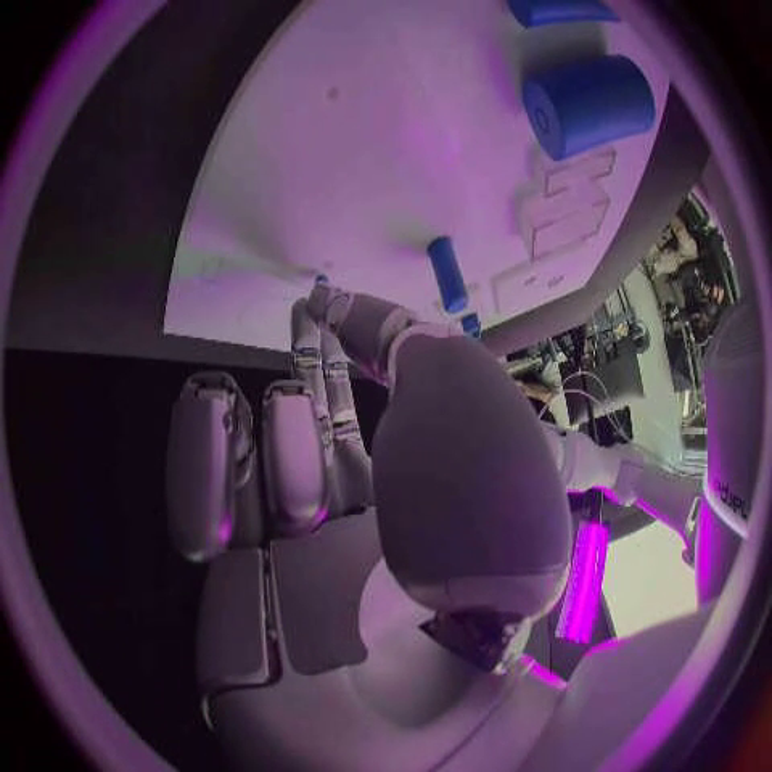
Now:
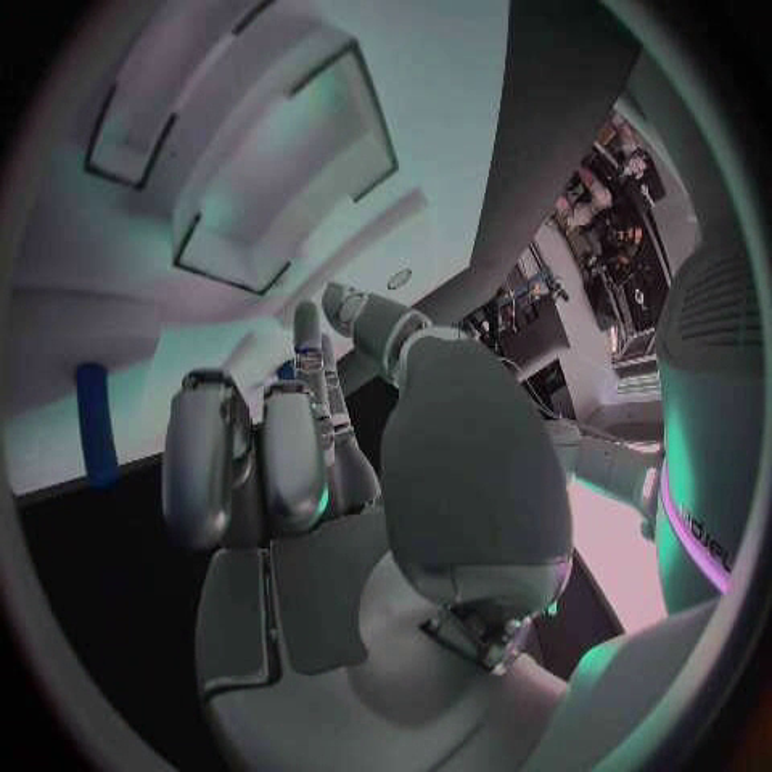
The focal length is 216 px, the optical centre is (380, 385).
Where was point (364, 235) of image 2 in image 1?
[557, 251]
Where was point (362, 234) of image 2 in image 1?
[557, 250]
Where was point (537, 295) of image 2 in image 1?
[620, 335]
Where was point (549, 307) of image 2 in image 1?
[629, 351]
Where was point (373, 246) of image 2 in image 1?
[556, 258]
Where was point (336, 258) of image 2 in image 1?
[541, 257]
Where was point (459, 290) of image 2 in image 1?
[569, 305]
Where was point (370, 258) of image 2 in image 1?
[552, 264]
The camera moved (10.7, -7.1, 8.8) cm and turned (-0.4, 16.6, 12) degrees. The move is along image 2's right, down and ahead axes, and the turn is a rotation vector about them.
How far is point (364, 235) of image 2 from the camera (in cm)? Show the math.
In image 1: (557, 251)
Lens distortion: too large to triangulate
Depth: about 10.8 cm
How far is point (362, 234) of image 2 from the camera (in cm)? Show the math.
In image 1: (557, 250)
Lens distortion: too large to triangulate
Depth: about 10.6 cm
